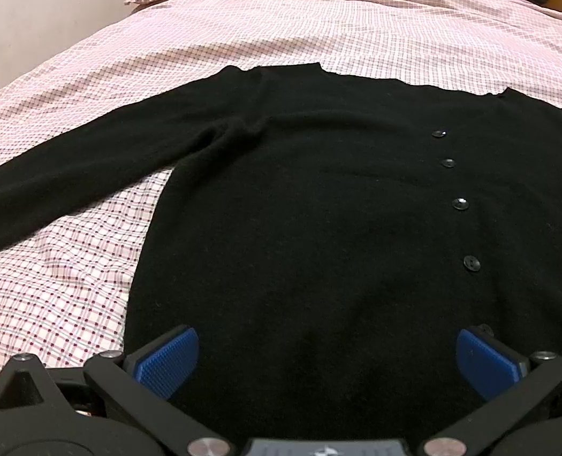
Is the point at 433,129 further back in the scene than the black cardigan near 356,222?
yes
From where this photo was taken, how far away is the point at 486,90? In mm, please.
479 millimeters
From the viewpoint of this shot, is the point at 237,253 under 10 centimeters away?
no
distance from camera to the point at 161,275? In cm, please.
23 centimeters
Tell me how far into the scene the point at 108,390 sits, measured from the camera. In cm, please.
8 centimeters
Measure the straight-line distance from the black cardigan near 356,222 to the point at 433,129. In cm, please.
17 centimeters
